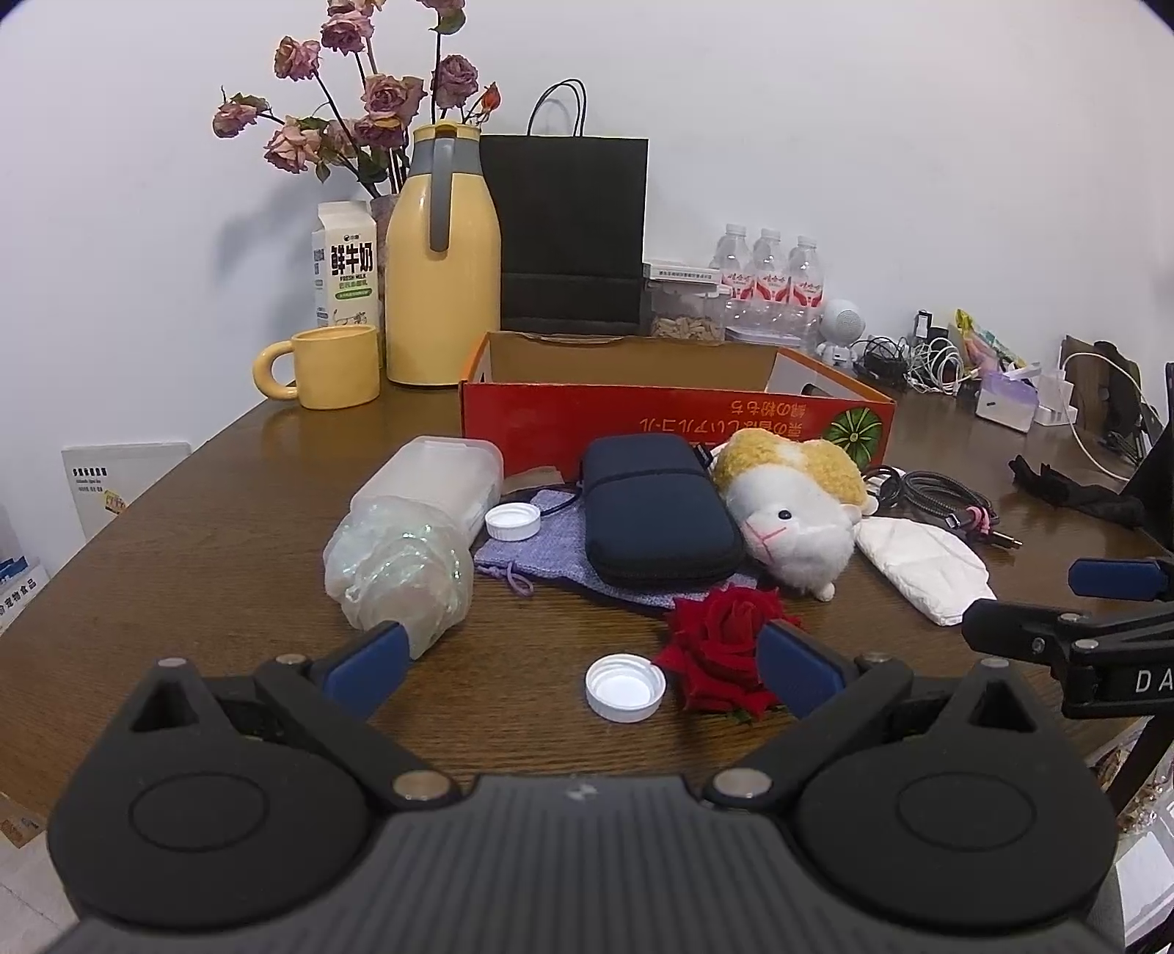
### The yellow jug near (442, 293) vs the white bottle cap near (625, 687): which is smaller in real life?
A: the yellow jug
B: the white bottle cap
B

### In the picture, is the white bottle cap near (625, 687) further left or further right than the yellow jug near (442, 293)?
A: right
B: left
A

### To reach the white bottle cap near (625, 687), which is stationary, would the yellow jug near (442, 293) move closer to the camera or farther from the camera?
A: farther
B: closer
B

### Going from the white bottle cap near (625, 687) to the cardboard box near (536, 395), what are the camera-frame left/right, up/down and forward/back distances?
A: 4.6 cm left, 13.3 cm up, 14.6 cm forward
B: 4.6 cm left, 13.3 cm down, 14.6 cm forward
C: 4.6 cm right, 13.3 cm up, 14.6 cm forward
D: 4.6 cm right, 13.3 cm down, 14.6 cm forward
A

